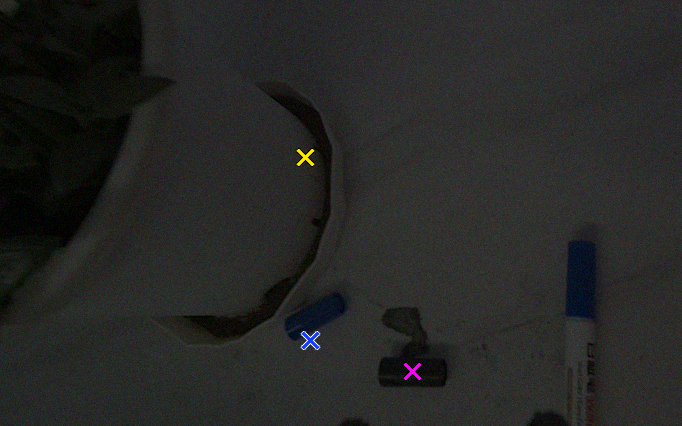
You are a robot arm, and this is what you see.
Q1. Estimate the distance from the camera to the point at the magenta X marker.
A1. 25.8 centimetres

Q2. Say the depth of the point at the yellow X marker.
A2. 30.4 centimetres

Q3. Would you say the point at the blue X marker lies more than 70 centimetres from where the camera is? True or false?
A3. False

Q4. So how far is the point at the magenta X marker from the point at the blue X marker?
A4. 7.3 centimetres

